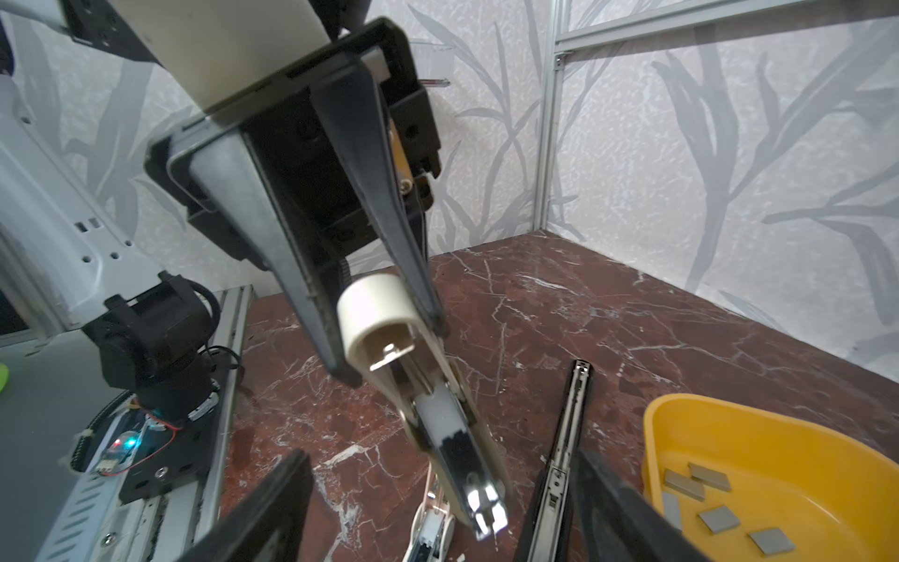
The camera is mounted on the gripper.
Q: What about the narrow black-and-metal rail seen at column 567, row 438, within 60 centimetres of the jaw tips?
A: Yes.
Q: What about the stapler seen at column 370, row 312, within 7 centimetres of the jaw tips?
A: Yes.
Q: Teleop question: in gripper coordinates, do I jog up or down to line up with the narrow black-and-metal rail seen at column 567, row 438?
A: Down.
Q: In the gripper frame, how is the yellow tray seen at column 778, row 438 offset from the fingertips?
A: 28.3 centimetres right, 13.6 centimetres down, 11.4 centimetres forward.
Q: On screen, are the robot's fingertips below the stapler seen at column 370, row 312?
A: Yes.
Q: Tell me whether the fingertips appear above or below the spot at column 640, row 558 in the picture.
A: Above.
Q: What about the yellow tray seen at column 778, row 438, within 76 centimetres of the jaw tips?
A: Yes.
